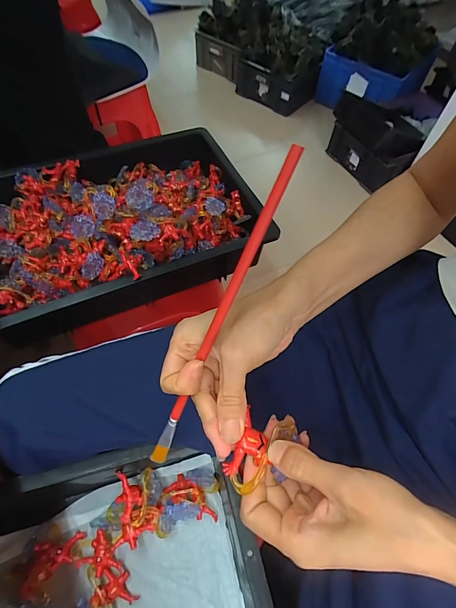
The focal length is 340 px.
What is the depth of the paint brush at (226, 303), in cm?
23.7
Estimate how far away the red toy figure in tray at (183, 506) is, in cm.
39.3
